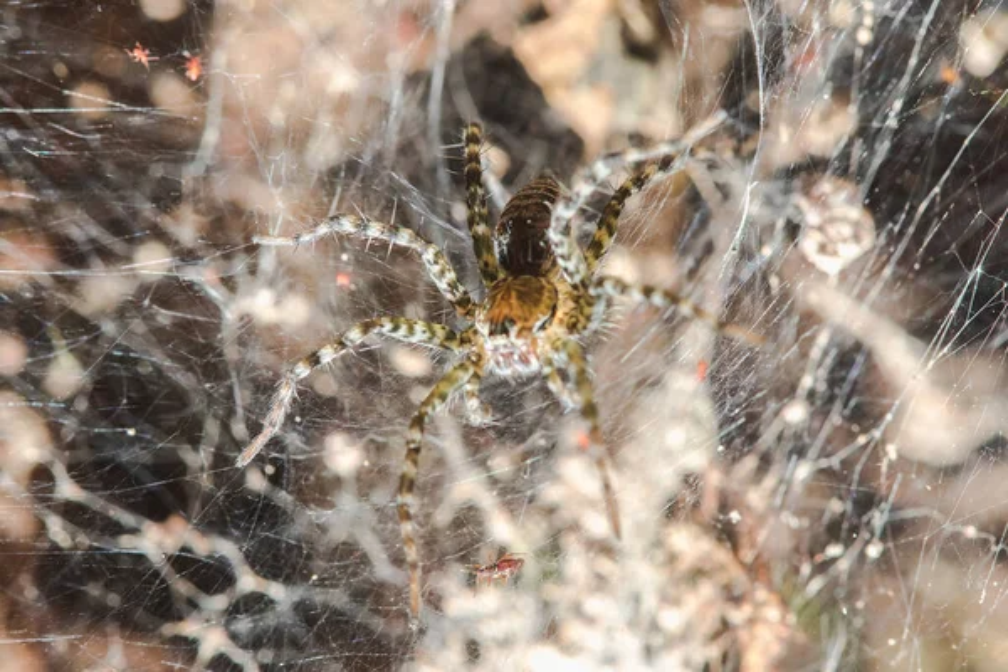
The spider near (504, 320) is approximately 4.0 cm in width.
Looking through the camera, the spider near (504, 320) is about 6.3 cm away.
